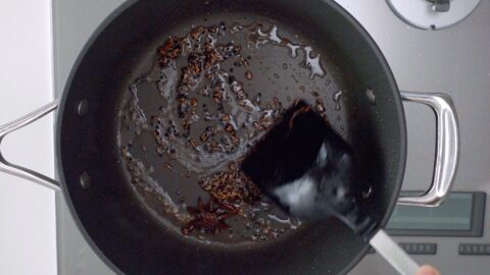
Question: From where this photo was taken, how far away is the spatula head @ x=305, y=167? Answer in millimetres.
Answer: 544mm

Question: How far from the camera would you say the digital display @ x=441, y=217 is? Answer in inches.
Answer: 22.0in

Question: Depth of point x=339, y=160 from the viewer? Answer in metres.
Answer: 0.539m

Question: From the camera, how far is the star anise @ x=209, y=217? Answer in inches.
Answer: 23.2in

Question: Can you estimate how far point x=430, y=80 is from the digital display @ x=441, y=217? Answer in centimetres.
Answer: 9.9cm

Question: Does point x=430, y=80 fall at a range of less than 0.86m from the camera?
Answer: Yes

